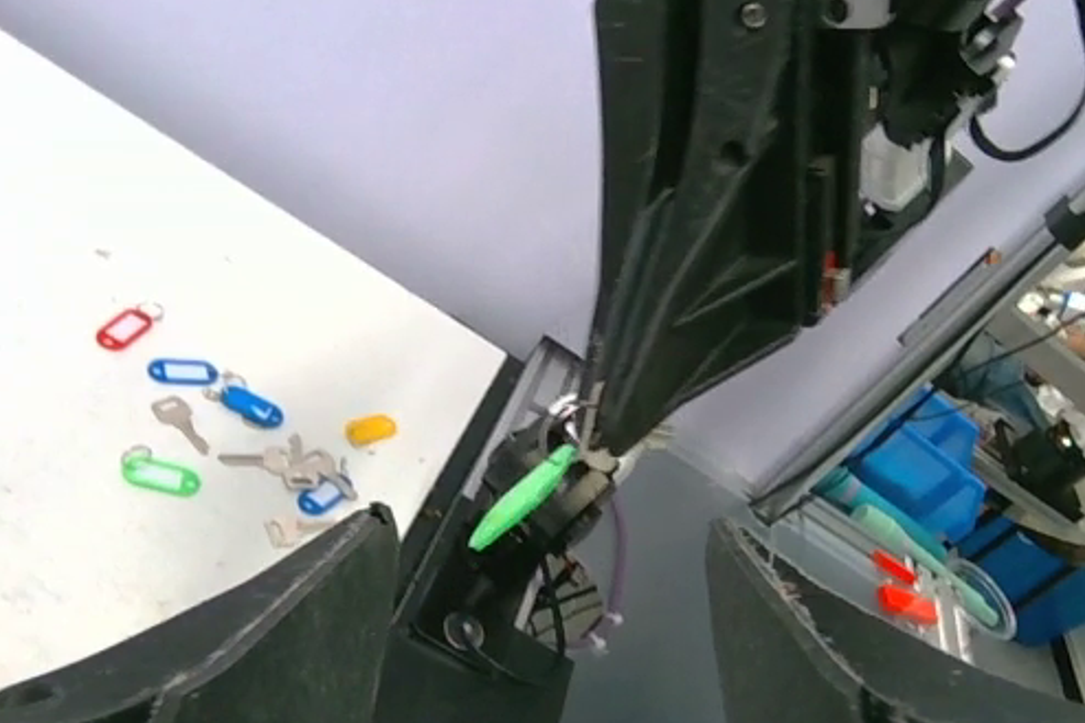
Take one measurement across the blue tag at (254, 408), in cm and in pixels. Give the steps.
Real size ≈ 4.8 cm
Edge pixels: (223, 389), (279, 423)
Apparent size = √((279 − 223)² + (423 − 389)²) = 66 px
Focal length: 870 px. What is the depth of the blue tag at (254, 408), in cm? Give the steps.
Distance = focal length × real size / apparent size = 870 × 4.8 / 66 = 63.3 cm
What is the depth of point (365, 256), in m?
0.888
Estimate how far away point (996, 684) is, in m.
0.080
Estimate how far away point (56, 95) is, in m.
0.761
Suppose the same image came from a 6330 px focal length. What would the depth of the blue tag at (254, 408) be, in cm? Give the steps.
Distance = focal length × real size / apparent size = 6330 × 4.8 / 66 = 460.4 cm
